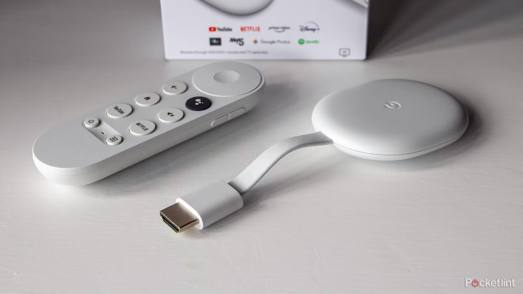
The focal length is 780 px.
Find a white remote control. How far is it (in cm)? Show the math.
Position in the image: (145, 123)
Edge pixels: (37, 167), (263, 76)
Size in pixels = sqrt((263 - 37)^2 + (167 - 76)^2) = 244 px
Actual size: about 10.3 cm
Distance = focal length * actual size / size in pixels = 780 * 10.3 / 244 = 32.9 cm
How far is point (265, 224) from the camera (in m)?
0.30
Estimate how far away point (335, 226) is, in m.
0.30
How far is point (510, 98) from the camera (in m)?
0.37
